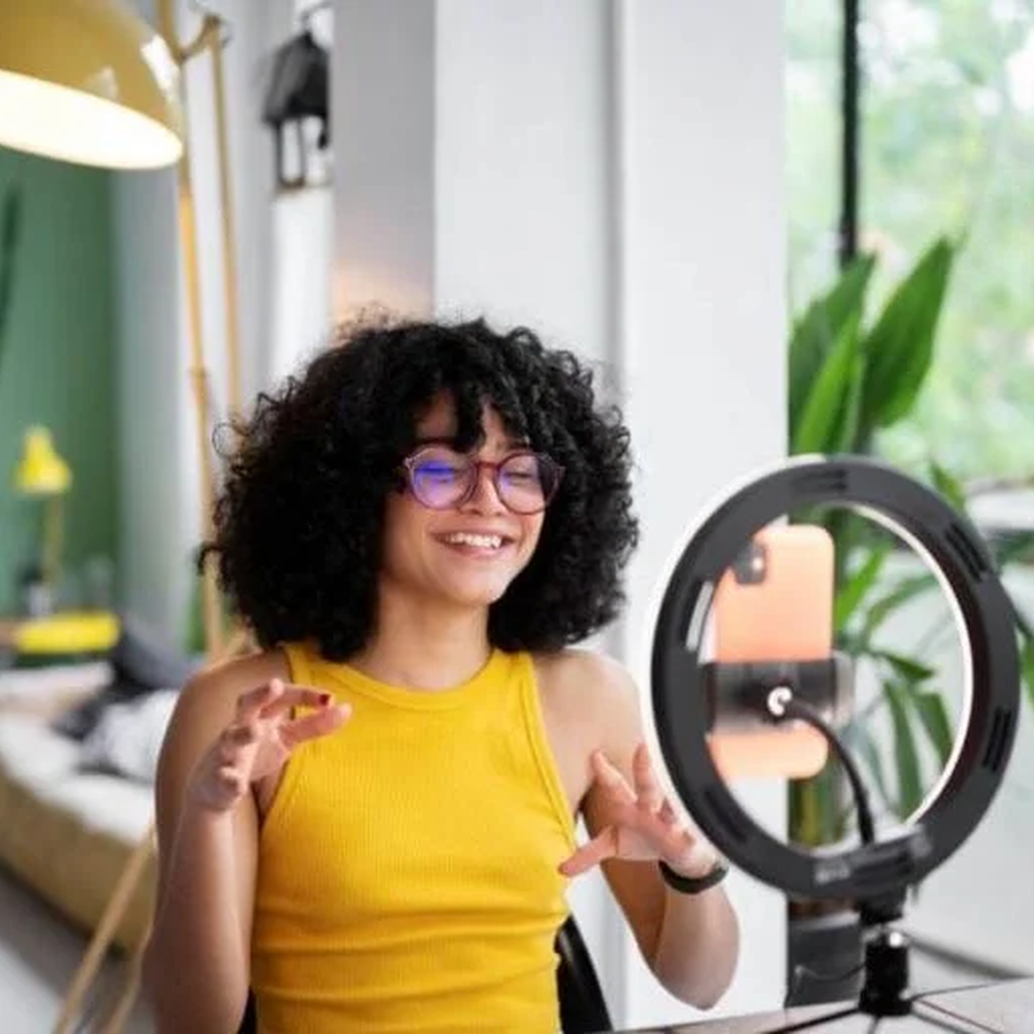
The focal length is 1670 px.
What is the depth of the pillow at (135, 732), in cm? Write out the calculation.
Opposite edges: (167, 689), (139, 786)
Real span parallel to the image plane ~ 24.7 cm
Apparent span = sqrt((167 - 139)**2 + (786 - 689)**2) = 101 px
Depth = focal length * real span / apparent span = 1670 * 24.7 / 101 = 408.4 cm
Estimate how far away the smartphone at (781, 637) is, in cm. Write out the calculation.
Opposite edges: (776, 522), (776, 779)
Real span parallel to the image plane ~ 16.2 cm
Apparent span = 779 - 522 = 257 px
Depth = focal length * real span / apparent span = 1670 * 16.2 / 257 = 105.3 cm
